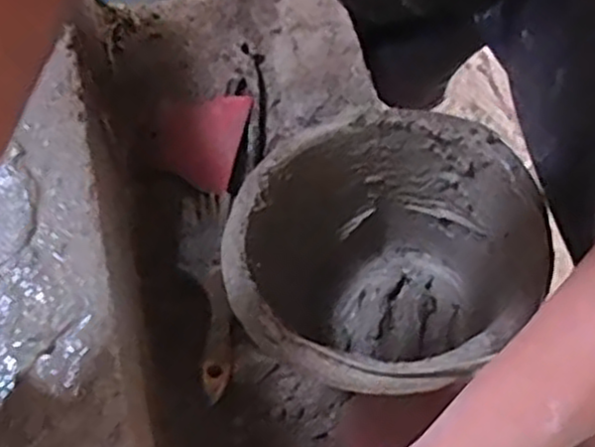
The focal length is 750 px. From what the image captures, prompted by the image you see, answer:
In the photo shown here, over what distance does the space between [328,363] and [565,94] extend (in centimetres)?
26.6

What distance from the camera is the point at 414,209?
0.72 meters

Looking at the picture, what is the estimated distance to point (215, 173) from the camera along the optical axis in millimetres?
802

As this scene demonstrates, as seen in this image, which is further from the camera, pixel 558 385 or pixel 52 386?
pixel 52 386

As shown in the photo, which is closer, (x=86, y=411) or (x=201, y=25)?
(x=86, y=411)

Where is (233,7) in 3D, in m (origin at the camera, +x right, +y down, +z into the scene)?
(-0.079, -0.266, 0.930)

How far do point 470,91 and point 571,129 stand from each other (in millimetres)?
597

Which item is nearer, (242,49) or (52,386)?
(52,386)

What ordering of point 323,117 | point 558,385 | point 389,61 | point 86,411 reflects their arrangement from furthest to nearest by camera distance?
point 389,61, point 323,117, point 86,411, point 558,385

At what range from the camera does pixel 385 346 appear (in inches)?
27.61

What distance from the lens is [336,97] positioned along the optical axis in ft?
2.83

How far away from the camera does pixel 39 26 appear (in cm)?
37.0

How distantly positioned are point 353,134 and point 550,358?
0.32 metres

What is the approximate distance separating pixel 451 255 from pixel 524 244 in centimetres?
15.1

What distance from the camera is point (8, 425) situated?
0.48m

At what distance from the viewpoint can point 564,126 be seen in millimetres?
559

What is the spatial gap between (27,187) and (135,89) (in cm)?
32.6

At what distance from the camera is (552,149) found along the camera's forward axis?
57.8 centimetres

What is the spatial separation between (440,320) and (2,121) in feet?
1.50

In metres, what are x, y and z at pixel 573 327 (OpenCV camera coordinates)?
(0.146, 0.055, 0.395)

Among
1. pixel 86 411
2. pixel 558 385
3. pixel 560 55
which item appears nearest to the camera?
pixel 558 385

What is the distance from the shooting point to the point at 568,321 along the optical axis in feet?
1.31

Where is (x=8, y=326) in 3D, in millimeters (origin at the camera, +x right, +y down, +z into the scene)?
(-194, 69, 511)
